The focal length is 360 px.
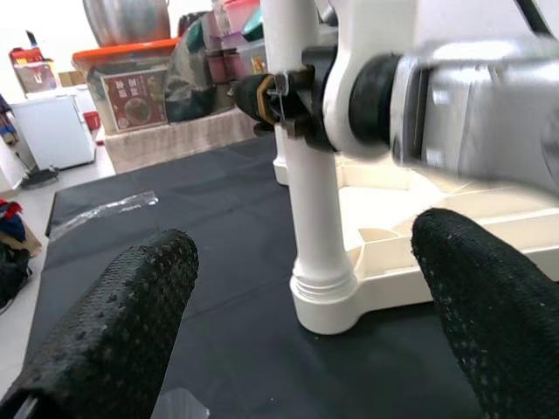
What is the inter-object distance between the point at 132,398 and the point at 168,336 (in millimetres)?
16

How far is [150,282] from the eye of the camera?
72 mm

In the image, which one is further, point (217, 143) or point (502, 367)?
point (217, 143)

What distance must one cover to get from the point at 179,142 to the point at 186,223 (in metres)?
0.821

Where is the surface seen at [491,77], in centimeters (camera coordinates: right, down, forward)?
(6.6, -4.1, 11.3)

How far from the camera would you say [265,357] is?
0.271 meters

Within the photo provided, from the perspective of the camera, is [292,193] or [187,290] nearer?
[187,290]

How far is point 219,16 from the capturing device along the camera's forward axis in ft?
4.045

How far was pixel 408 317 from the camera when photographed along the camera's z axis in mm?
287

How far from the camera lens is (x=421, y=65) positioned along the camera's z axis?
0.433 feet

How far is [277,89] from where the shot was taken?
20.1 cm

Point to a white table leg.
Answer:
(316, 219)

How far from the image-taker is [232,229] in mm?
464

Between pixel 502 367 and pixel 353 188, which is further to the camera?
pixel 353 188

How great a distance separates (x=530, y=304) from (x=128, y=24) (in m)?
1.316

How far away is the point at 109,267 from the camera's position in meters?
0.075

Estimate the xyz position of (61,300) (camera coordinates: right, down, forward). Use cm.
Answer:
(-23.2, 9.9, 36.9)

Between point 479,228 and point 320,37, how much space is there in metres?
0.172
